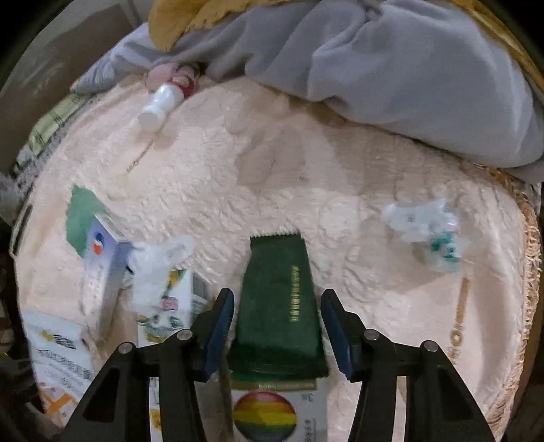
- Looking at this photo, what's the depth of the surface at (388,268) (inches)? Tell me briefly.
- Estimated at 4.8 in.
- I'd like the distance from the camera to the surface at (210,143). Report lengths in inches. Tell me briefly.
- 8.1 in from the camera.
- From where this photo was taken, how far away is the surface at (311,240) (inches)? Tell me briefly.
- Its depth is about 5.6 in.
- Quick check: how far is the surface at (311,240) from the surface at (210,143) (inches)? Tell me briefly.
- Around 6.2 in.
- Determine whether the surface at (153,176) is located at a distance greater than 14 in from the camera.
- no
